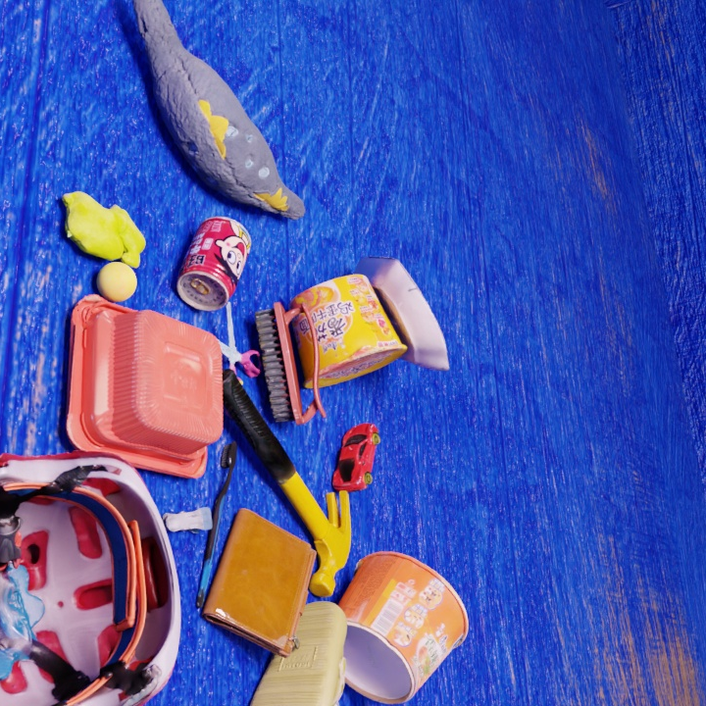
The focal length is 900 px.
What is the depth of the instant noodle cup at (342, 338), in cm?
114.3
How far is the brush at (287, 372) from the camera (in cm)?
107.8
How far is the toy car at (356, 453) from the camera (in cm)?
116.6
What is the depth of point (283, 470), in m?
1.024
